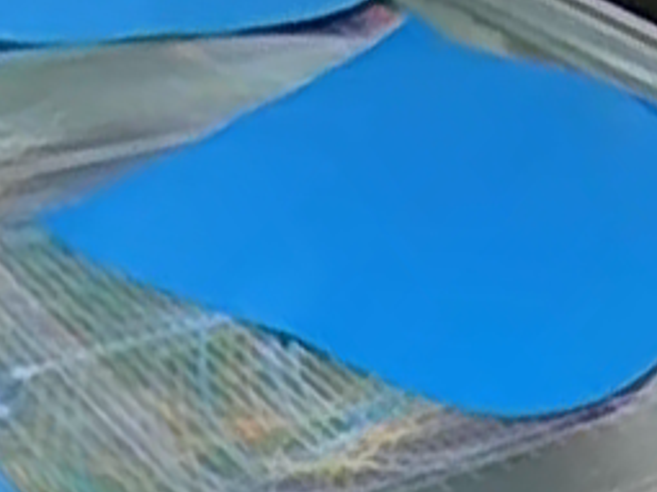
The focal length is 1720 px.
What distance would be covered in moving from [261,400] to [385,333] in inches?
3.95

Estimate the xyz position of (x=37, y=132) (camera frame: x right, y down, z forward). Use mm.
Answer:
(-179, -70, 1060)

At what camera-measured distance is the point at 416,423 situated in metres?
0.849

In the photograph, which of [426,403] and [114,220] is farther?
[114,220]

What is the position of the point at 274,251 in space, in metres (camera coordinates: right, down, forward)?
(-0.030, 0.003, 0.967)

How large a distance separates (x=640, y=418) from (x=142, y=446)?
25.1 cm

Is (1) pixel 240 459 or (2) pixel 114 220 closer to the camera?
(1) pixel 240 459

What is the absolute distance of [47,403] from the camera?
0.829 m

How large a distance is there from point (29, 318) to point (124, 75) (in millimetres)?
302

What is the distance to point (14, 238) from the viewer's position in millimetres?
952

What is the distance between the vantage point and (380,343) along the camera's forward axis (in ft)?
2.999

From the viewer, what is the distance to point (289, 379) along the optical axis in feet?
2.841

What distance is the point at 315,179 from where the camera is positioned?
1034 mm

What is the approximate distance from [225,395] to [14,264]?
15.6 cm

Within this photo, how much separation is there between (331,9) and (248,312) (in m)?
0.415

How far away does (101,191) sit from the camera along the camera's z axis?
1.009 metres

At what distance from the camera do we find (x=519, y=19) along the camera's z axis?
1291 millimetres

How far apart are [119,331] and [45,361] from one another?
48mm

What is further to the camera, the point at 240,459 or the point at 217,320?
the point at 217,320

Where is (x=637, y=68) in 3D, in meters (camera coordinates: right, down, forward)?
(0.218, -0.125, 1.224)

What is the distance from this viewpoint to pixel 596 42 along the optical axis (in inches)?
49.44
